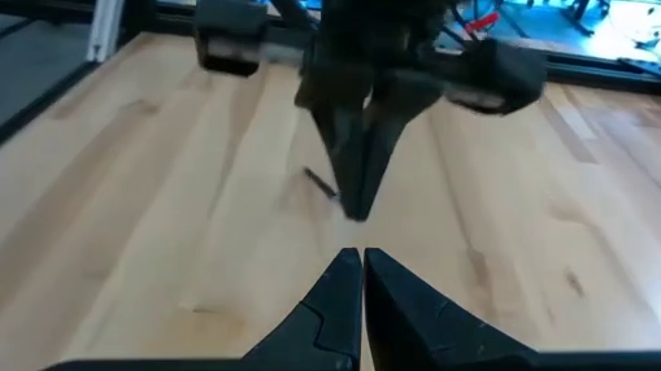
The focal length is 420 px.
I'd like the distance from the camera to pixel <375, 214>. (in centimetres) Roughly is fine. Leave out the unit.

33

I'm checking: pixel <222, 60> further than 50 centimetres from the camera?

no

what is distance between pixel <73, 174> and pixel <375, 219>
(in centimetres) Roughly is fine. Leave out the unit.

24

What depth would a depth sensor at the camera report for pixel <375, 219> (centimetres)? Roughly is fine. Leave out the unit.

32

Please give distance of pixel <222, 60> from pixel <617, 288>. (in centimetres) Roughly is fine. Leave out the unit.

30

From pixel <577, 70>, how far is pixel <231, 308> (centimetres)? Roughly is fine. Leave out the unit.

57

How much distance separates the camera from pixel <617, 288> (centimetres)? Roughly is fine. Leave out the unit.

29

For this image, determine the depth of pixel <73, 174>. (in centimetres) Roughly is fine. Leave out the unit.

32

